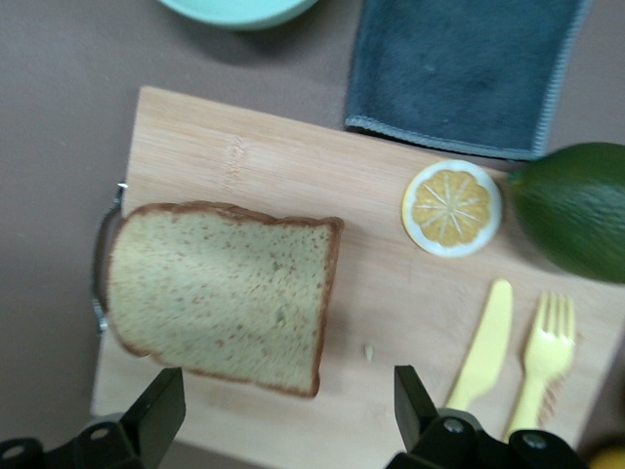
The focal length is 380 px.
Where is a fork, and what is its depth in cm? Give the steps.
Location: (544, 357)
Endpoints: (523, 365), (565, 375)
Size in the image = √((565 − 523)² + (375 − 365)²) = 43 px
Physical size ≈ 2.9 cm
Depth = focal length × physical size / size in the image = 380 × 2.9 / 43 = 25.6 cm
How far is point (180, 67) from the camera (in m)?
0.24
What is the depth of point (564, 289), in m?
0.23
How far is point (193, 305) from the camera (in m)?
0.24
